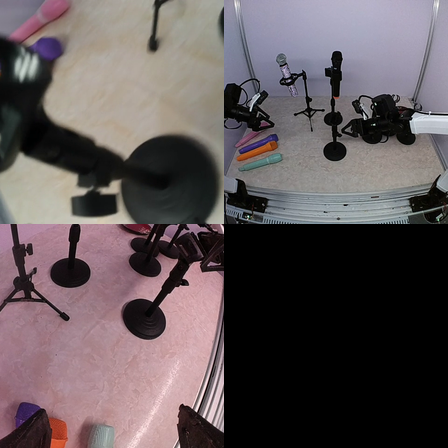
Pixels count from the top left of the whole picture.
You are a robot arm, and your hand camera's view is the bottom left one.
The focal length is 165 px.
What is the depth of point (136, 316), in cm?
38.8
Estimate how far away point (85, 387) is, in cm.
30.6
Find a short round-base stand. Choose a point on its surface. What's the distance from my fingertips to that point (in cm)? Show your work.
Where the fingertips would meet: pixel (114, 417), depth ≈ 9.4 cm
Short round-base stand: pixel (145, 318), depth ≈ 39.2 cm
Forward = object depth - fingertip depth = 39.2 - 9.4 = 29.8 cm
Right of the fingertips ≈ 7.9 cm
Down from the fingertips ≈ -9.5 cm
Total distance = √(forward² + right² + down²) = √(29.8² + 7.9² + (-9.5)²) = 32.3 cm
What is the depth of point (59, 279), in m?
0.391
